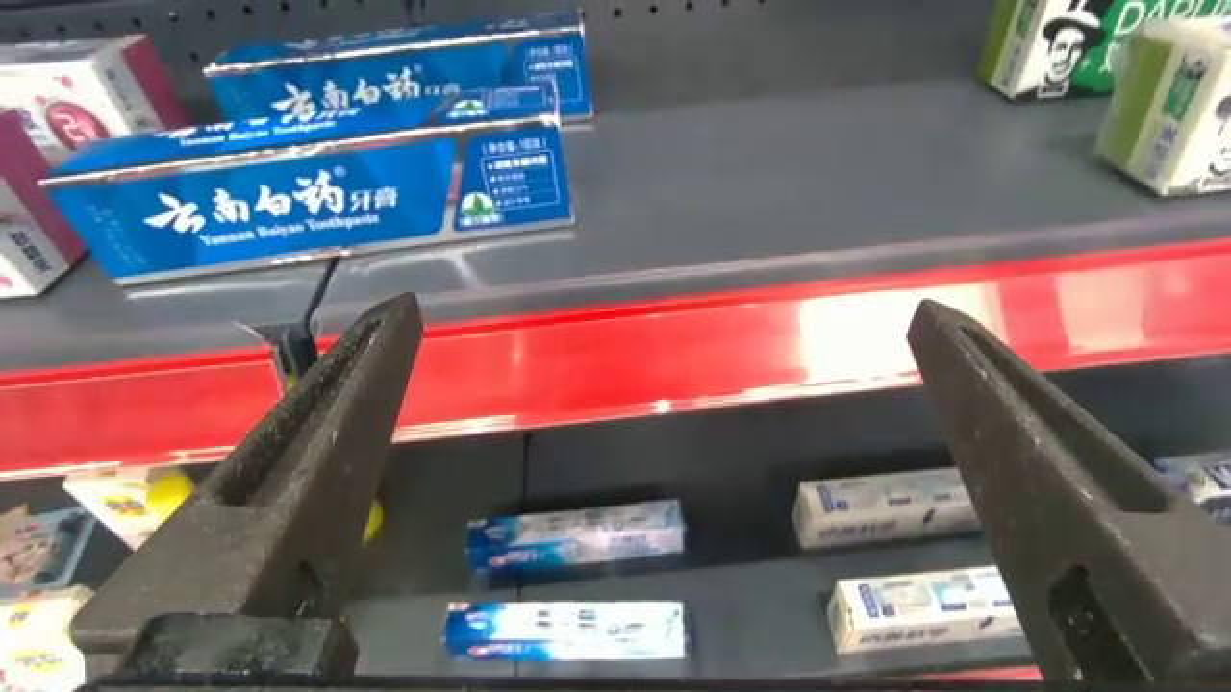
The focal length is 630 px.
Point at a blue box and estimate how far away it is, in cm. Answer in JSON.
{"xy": [266, 191], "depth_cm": 22.8}
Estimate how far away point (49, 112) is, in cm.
28.7
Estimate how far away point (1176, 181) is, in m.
0.225
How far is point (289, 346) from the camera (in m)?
0.222
